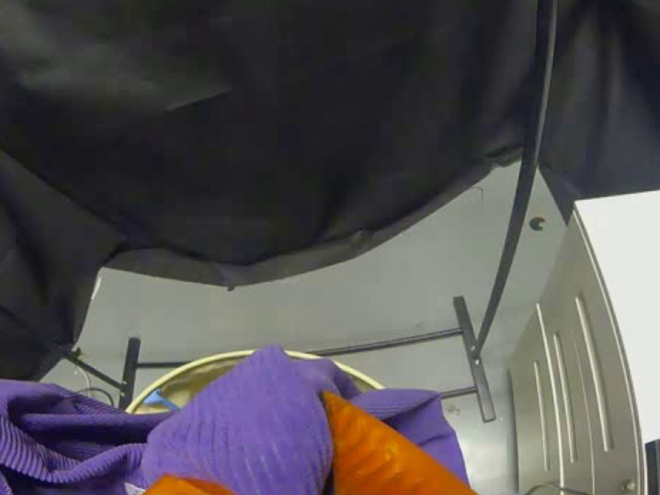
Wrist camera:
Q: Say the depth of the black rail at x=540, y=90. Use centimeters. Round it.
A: 35 cm.
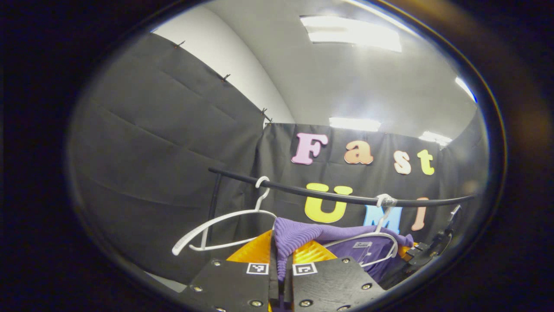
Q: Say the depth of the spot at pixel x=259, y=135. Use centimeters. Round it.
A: 138 cm.
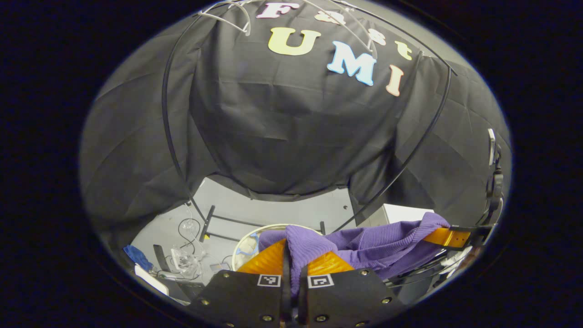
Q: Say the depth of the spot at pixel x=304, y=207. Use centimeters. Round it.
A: 113 cm.
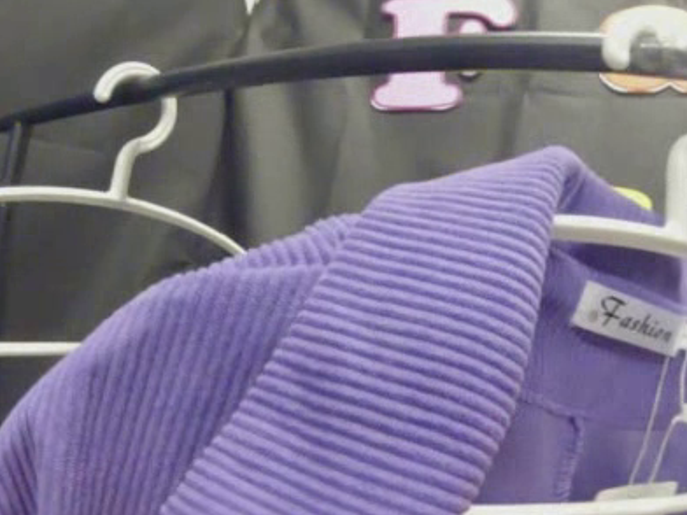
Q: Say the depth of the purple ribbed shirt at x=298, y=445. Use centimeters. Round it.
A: 10 cm.
